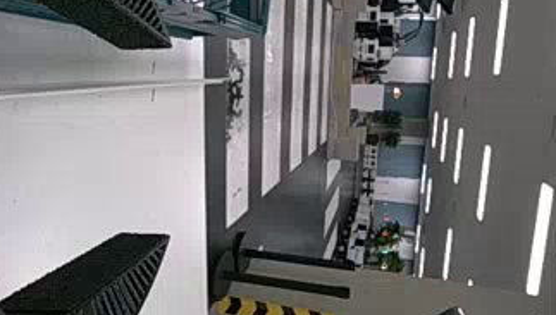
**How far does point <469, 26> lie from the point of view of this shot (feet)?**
around 25.3ft

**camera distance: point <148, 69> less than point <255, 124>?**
yes

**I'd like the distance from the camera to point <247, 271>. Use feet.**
around 10.2ft

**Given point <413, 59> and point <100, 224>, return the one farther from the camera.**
point <413, 59>

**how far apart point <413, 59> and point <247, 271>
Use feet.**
around 36.5ft

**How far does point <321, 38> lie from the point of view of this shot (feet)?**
around 17.1ft

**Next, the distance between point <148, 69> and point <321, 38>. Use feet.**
around 16.6ft

